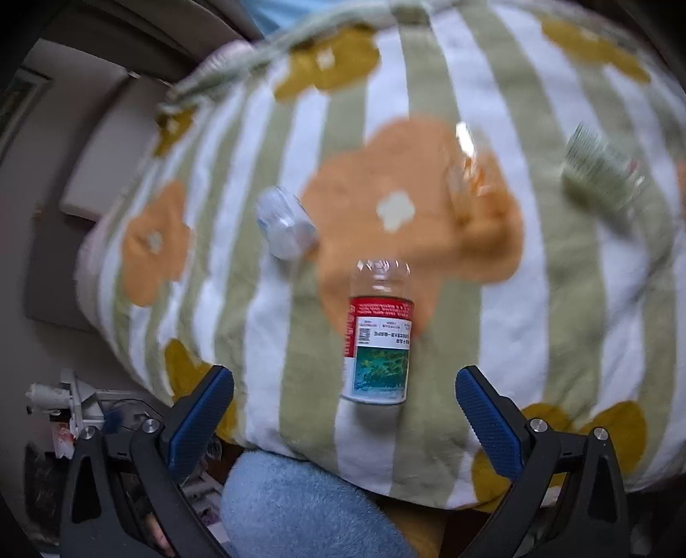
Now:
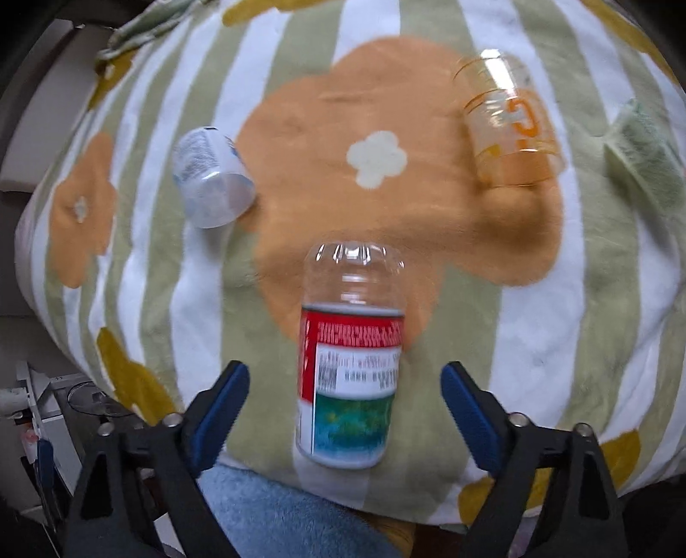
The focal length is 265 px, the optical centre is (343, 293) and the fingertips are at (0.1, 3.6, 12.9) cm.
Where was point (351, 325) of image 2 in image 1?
[378, 304]
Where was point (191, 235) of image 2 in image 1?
[267, 265]
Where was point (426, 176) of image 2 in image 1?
[427, 219]
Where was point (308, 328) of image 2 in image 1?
[353, 309]
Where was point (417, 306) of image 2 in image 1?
[425, 305]
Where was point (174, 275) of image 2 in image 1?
[250, 294]
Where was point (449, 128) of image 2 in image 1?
[440, 183]
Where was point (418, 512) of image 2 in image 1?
[437, 492]
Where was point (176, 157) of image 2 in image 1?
[260, 207]
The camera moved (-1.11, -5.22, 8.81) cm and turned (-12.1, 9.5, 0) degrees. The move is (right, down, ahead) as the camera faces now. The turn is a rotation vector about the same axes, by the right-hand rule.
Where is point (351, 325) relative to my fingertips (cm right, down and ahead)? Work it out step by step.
Same point in image 1: (378, 304)
Lens distortion: small
With the camera's turn undone = (378, 304) rotated by (12.1, -9.5, 0) degrees = (334, 248)
Disparity in y = 248 - 325 = -77 px
Pixels from centre = 248 - 293 = -45 px
Depth = (focal length * move down - pixels from centre * move ahead) / disparity = (265 * (-5.22) - (-45) * 8.81) / (-77) = (-1383.3 - (-396.45)) / (-77) = -986.85 / (-77) = 12.8 cm
Right of the camera = (x - centre x) * depth / focal length = (351 - 343) * 12.8 / 265 = 0.4 cm
Down from the camera = (y - centre y) * depth / focal length = (325 - 293) * 12.8 / 265 = 1.5 cm
From the fingertips = (right, down, depth) - fingertips = (0.4, 1.5, 12.8) - (0.1, 3.6, 12.9) = (0.3, -2.1, -0.1) cm
Between the fingers? no
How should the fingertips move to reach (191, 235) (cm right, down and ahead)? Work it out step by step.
Same point in image 1: (267, 265)
Lens distortion: too large to triangulate
Depth ~ 22.5 cm
Right of the camera ~ -15.0 cm
Down from the camera ~ -5.7 cm
From the fingertips = (right, down, depth) - fingertips = (-15.0, -5.7, 22.5) - (0.1, 3.6, 12.9) = (-15.1, -9.3, 9.6) cm
Between the fingers? no
